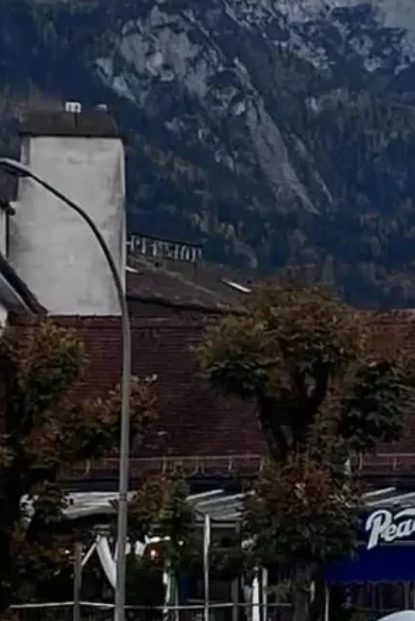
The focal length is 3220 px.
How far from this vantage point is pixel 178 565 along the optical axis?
56452 mm

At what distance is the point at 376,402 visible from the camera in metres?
51.6

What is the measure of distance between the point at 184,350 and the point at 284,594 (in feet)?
40.5

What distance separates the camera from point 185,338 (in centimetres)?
7142

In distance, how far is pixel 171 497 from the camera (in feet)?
178

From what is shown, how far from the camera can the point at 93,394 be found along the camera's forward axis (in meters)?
67.1

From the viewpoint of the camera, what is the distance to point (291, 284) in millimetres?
52799

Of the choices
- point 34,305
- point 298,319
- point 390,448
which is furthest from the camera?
point 34,305

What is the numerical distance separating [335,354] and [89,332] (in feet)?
72.8

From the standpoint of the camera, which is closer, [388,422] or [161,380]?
[388,422]

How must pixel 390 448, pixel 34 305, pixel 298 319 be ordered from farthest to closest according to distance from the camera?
pixel 34 305, pixel 390 448, pixel 298 319

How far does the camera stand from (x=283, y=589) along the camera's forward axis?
58.8 m

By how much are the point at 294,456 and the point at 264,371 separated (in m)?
1.56

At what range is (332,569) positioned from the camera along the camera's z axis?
54.1 metres

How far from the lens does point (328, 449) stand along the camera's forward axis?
2023 inches

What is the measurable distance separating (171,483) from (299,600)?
4109 mm

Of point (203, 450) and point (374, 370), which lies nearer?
point (374, 370)

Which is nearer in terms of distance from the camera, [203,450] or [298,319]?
[298,319]

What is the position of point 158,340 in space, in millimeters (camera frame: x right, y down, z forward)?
(-1081, 673, 71686)

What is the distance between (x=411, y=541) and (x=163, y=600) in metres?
6.01

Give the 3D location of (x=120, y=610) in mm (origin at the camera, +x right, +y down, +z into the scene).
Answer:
(-1314, 4540, 49086)

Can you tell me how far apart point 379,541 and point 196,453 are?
11.8 m

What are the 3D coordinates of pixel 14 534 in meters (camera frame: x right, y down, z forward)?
(-3.04, 3.52, 51.04)
